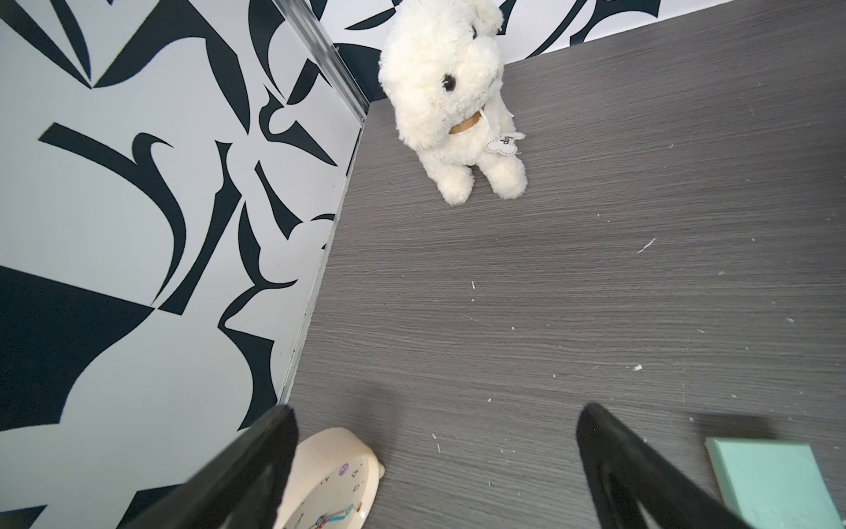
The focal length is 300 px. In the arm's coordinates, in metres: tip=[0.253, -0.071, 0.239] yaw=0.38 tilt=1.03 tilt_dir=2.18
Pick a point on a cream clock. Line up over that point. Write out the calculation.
Cream clock: at (334, 476)
Where the gripper would land: (514, 429)
Error right in the picture: about -0.148 m
Error up in the picture: about -0.034 m
Picture right, in the arm's axes = (cos(yaw), sin(yaw)) = (cos(0.38), sin(0.38)) = (0.929, 0.371)
Picture up, in the arm's axes = (-sin(yaw), cos(yaw)) = (-0.371, 0.929)
Move = error right * picture right + error up * picture up = -0.148 * (0.929, 0.371) + (-0.034) * (-0.371, 0.929) = (-0.125, -0.086) m
Goal = tip + move = (0.253, -0.071) + (-0.125, -0.086) = (0.128, -0.157) m
Length of the move = sqrt((-0.125)^2 + (-0.086)^2) = 0.152 m
Lined up already (within 0.02 m)? 0.152 >= 0.02, so no
